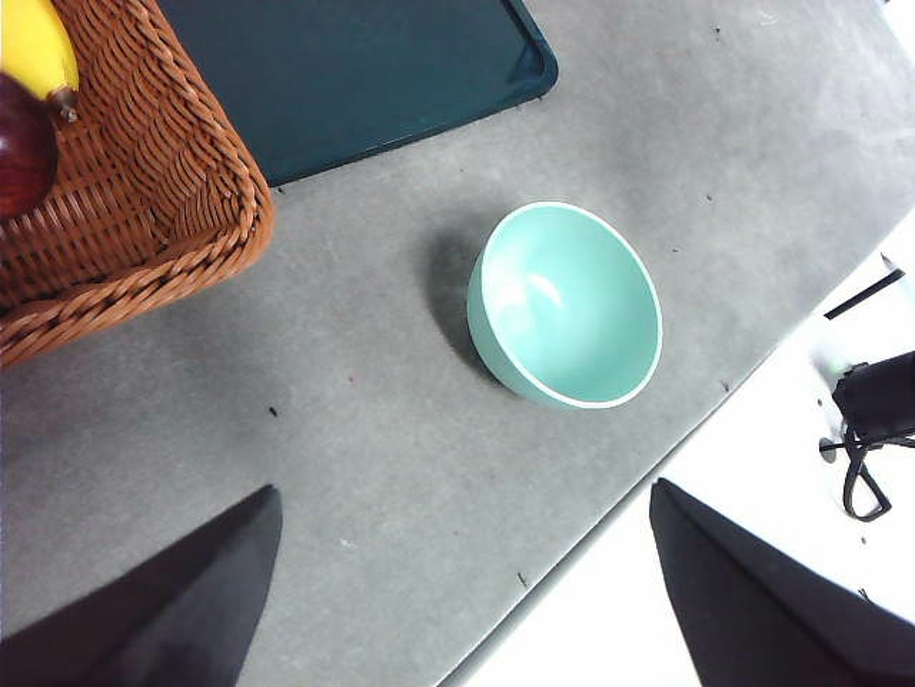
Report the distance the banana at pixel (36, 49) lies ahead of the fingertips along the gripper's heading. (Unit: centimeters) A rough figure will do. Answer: 19 cm
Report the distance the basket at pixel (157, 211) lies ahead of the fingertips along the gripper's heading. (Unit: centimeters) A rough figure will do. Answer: 20 cm
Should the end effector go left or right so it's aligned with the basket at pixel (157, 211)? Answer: Left
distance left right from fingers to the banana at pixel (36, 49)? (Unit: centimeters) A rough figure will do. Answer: 18 cm to the left
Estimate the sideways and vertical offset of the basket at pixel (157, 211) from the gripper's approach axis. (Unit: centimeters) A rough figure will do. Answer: 15 cm to the left, 2 cm up
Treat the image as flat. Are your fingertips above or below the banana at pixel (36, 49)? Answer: Below
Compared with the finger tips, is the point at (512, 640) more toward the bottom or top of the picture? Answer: Bottom
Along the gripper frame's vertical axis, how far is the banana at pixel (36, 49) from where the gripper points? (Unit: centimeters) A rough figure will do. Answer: 9 cm up
